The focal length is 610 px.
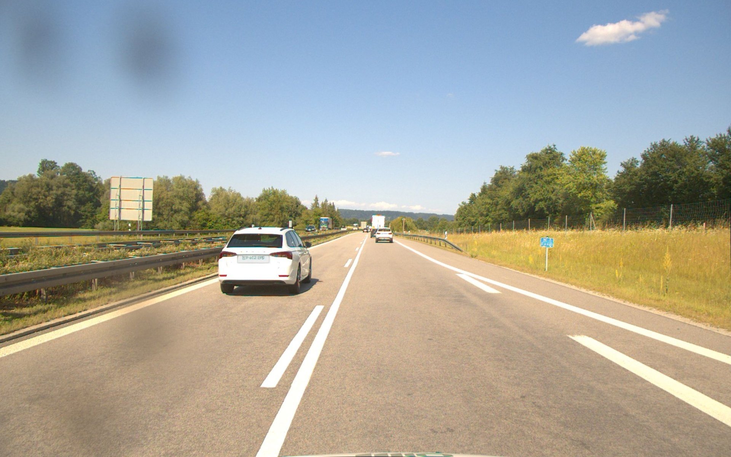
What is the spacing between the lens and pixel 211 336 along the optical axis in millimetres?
8545

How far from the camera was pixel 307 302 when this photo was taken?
12.5m

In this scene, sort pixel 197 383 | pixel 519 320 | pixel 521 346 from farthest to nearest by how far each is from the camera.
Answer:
pixel 519 320
pixel 521 346
pixel 197 383

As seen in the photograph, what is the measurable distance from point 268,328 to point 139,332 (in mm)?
1859

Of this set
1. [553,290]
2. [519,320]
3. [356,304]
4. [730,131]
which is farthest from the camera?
[730,131]

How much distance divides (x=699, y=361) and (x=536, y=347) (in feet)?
6.19

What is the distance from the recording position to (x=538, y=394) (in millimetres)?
5752

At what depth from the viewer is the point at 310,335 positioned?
883 cm

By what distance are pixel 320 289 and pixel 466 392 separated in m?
9.54

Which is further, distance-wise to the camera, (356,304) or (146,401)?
(356,304)

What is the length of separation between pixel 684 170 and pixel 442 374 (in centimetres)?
6075

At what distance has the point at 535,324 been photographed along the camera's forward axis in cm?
996

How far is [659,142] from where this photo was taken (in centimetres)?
6596

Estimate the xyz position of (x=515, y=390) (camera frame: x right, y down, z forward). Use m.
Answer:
(1.38, 1.51, 5.90)

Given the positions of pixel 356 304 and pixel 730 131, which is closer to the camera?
pixel 356 304

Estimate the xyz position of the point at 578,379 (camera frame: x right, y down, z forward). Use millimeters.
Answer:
(2139, 1517, 6344)

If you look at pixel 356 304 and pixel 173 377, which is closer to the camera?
pixel 173 377

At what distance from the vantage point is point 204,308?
11.5m

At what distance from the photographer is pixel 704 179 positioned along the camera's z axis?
188ft

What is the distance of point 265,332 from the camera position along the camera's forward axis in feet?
29.6

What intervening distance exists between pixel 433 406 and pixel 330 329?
4093mm

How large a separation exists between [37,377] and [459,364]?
443 centimetres

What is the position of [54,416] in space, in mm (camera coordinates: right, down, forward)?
(-2532, 1459, 4907)
